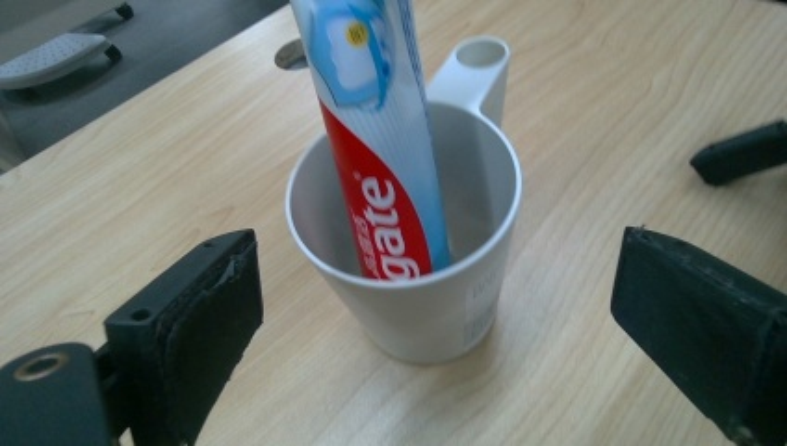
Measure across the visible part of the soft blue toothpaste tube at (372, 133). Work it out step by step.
True size ≈ 3.0 cm
Edges: (332, 144), (427, 119)
Size in the image = √((427 − 332)² + (144 − 119)²) = 98 px
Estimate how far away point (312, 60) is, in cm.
10.3
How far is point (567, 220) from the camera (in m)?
0.22
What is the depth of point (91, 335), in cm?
22.7
